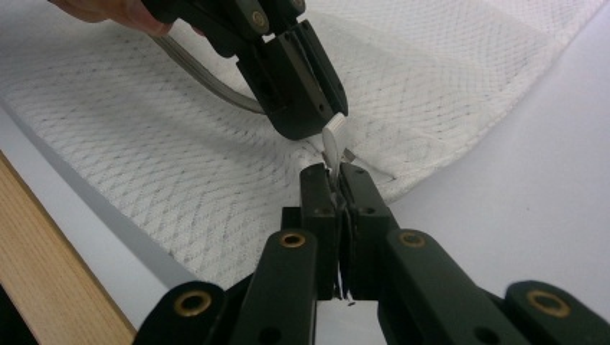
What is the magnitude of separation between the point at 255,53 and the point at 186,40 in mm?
124

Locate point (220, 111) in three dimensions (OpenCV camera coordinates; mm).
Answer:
(-49, -35, 182)

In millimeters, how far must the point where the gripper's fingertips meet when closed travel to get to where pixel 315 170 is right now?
15

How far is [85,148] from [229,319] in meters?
0.155

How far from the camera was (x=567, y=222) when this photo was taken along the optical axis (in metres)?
0.175

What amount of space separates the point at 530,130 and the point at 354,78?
12.2cm

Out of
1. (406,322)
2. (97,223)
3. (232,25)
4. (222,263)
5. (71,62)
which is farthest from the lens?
(71,62)

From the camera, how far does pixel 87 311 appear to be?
135mm

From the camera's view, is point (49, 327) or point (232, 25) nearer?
point (232, 25)

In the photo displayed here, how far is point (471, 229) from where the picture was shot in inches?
6.63

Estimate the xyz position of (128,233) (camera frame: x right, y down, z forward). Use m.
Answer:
(-0.085, 0.030, 0.150)

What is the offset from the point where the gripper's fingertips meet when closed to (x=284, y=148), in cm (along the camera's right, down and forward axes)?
(-2.0, -1.9, 5.3)

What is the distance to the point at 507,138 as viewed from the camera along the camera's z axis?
200 millimetres

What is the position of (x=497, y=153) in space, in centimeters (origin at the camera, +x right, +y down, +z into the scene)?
(12.0, -1.2, 19.4)

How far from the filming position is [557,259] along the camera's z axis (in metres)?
0.164

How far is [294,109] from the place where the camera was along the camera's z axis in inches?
4.42

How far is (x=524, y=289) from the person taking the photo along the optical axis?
0.056 m

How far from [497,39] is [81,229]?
0.310 meters

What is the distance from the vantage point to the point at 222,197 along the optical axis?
0.491 ft

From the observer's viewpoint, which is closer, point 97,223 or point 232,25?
point 232,25

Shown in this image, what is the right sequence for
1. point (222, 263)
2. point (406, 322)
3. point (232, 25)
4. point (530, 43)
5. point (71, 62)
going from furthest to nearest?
point (530, 43) > point (71, 62) > point (222, 263) > point (232, 25) > point (406, 322)

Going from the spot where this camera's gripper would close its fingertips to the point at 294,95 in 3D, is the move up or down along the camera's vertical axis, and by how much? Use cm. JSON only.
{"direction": "up", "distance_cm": 3.3}

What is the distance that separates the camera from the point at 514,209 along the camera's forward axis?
0.176 meters

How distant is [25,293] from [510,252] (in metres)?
0.234

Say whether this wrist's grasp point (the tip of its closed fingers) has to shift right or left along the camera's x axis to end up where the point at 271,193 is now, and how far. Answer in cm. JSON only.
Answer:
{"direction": "left", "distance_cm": 2.5}

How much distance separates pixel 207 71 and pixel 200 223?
10.4cm
